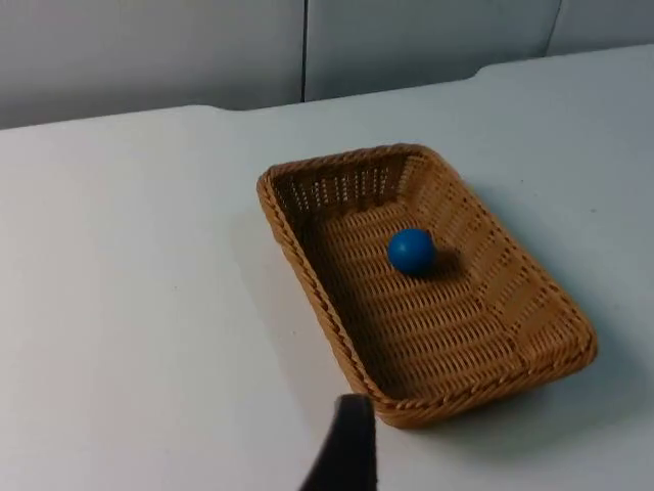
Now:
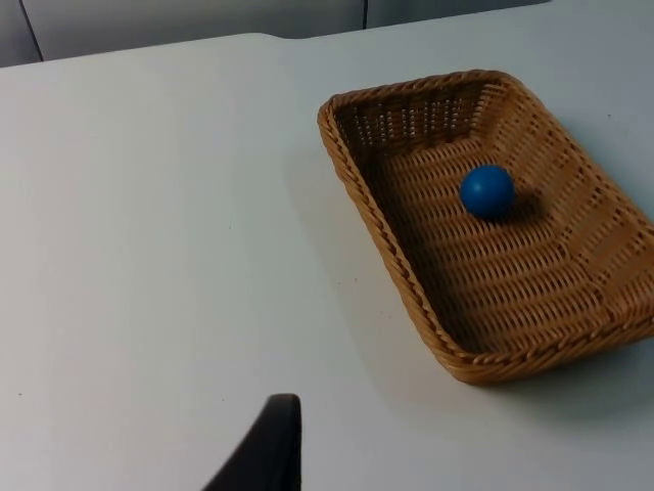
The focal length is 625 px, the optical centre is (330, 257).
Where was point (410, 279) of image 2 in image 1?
[340, 333]
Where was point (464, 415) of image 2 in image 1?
[392, 458]
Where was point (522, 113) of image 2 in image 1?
[441, 181]
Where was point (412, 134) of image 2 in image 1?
[345, 199]
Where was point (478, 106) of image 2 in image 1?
[403, 175]
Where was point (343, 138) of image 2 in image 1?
[280, 204]
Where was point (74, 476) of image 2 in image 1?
out of view
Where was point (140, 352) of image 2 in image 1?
[86, 410]
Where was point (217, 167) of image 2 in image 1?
[163, 231]
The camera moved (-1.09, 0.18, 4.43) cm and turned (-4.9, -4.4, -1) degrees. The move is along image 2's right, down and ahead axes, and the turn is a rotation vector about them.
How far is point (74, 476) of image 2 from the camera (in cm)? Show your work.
In image 1: out of view, so can't triangulate
Depth by eye: about 39.8 cm
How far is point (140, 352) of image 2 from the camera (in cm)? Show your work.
In image 1: (86, 410)
Lens distortion: small
With the camera's turn undone = (86, 410) rotated by (4.9, 4.4, 1) degrees = (141, 347)
Shift in y = 347 - 352 = -5 px, too small to triangulate
Depth by eye: about 45.7 cm
